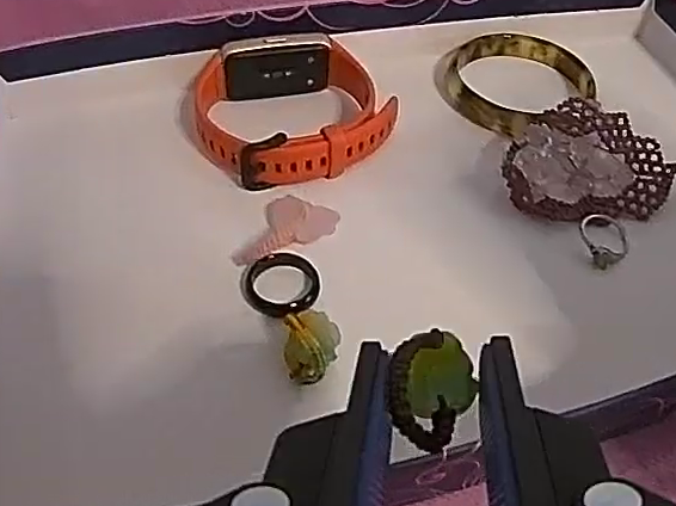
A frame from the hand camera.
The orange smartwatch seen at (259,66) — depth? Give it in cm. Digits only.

26.6

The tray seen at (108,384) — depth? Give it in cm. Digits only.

18.1

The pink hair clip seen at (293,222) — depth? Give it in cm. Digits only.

22.6

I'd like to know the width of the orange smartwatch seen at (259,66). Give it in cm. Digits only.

6.8

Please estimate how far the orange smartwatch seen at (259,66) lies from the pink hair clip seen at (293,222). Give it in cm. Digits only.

7.1

